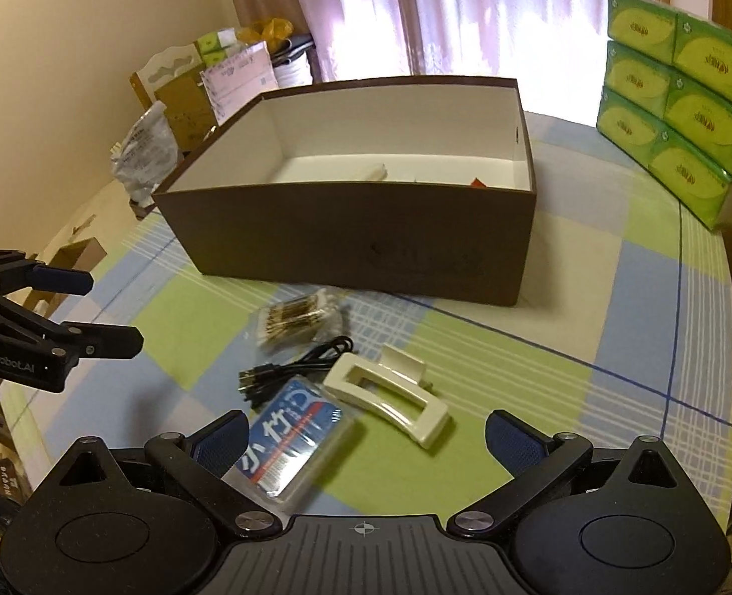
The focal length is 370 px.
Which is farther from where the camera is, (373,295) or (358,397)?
(373,295)

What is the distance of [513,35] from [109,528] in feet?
5.169

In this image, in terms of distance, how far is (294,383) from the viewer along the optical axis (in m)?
0.259

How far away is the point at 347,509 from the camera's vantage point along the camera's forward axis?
22.0 centimetres

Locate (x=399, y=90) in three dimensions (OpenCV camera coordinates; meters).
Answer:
(0.040, -0.255, 0.410)

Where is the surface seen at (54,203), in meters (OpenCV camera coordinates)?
(-1.386, -0.449, 1.205)

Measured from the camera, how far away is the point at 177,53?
119.6cm

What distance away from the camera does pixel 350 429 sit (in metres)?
0.259

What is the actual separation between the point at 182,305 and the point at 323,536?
38.2 cm

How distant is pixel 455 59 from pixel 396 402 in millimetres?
1485

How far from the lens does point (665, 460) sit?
2.47 inches

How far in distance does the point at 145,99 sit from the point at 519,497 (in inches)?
65.17

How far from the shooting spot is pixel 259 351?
319 mm

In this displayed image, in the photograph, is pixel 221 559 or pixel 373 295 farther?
pixel 373 295

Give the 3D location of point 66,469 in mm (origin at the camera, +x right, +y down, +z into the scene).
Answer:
(-69, 38, 58)

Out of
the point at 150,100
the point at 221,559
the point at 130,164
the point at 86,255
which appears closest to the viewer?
the point at 221,559

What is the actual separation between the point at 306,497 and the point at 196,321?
0.718 feet

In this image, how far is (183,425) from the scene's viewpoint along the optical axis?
0.916ft

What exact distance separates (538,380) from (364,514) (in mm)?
160

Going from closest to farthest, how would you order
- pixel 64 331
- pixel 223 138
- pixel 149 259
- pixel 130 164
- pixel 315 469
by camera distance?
pixel 64 331
pixel 315 469
pixel 223 138
pixel 149 259
pixel 130 164

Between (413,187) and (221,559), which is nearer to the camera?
(221,559)

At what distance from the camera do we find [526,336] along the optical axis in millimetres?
284

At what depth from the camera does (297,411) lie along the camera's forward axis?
9.54 inches
